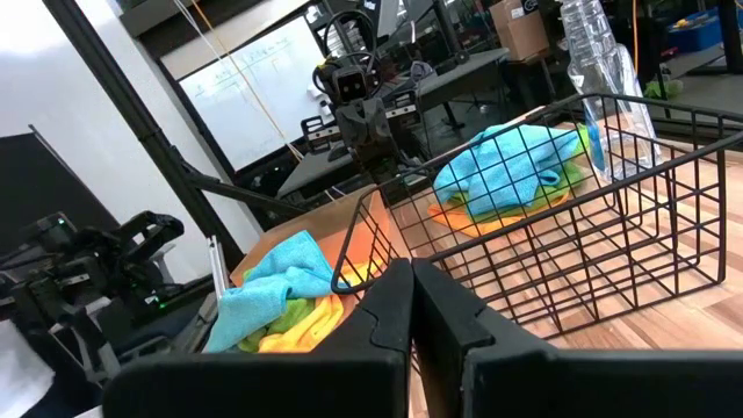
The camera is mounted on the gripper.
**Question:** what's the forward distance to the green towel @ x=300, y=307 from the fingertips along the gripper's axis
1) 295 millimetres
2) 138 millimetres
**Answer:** 1

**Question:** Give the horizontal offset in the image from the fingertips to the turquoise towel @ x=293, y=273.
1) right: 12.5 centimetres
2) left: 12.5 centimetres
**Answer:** 2

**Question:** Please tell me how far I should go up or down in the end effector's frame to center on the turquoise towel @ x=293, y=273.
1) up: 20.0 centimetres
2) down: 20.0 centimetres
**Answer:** 2

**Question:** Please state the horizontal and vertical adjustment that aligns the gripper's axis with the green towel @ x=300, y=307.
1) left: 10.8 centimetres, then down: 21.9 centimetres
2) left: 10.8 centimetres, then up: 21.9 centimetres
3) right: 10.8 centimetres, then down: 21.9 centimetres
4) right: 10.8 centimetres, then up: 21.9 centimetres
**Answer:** 1

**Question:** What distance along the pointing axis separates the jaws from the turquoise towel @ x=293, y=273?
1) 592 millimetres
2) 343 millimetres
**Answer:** 2

